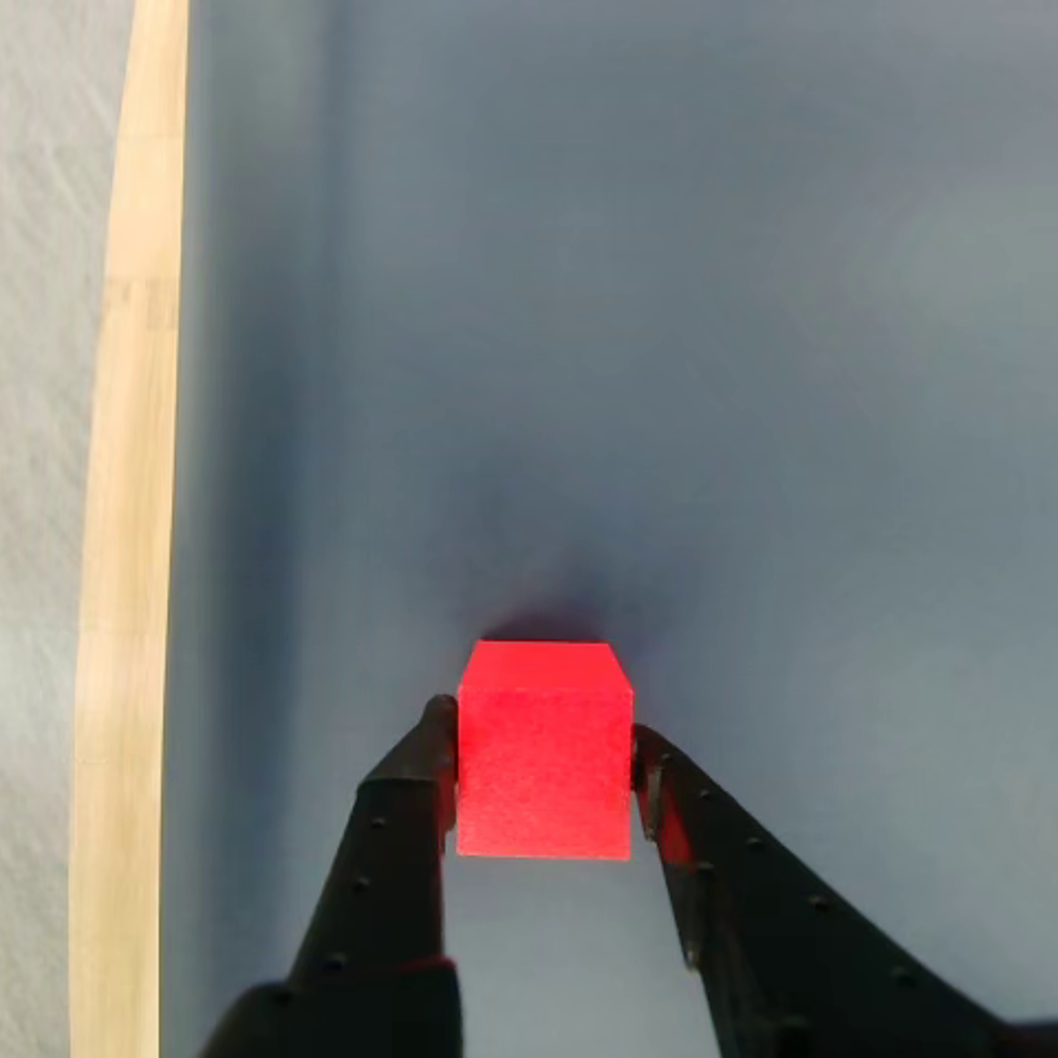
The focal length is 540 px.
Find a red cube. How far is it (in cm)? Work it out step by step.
Position in the image: (545, 706)
Opposite edges: (460, 748), (630, 751)
Size in the image = sqrt((630 - 460)^2 + (751 - 748)^2) = 170 px
True size ≈ 3.6 cm
Depth = focal length * true size / size in the image = 540 * 3.6 / 170 = 11.4 cm
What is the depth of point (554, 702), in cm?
11.6
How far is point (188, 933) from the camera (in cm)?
17.3
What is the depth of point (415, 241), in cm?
15.6
